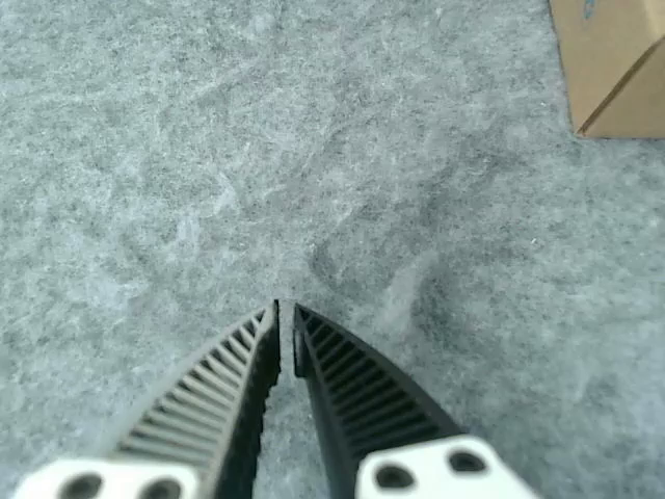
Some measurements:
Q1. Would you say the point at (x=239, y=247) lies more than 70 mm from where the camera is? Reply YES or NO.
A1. YES

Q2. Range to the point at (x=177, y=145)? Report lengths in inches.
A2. The point at (x=177, y=145) lies at roughly 6.9 in from the camera.

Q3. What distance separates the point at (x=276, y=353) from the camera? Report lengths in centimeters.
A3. The point at (x=276, y=353) appears at a camera distance of 12.5 cm.

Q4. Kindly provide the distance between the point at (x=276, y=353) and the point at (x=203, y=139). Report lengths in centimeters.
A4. From the point at (x=276, y=353) to the point at (x=203, y=139) it is 9.3 cm.

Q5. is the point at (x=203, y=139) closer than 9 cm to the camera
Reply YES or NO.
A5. NO

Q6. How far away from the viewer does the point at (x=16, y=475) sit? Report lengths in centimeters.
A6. The depth of the point at (x=16, y=475) is 14.2 cm.

